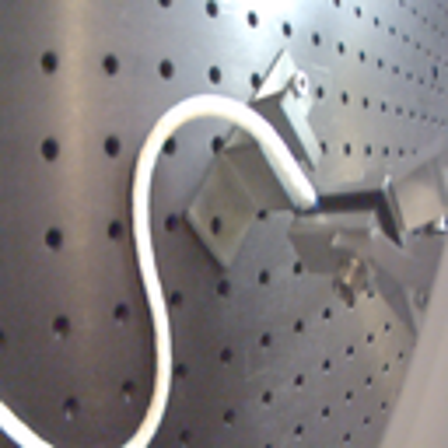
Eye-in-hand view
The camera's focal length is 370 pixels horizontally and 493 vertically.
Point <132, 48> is 0.0 centimetres above the table.
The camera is 13.6 centimetres above the table.
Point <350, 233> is 7.1 centimetres above the table.
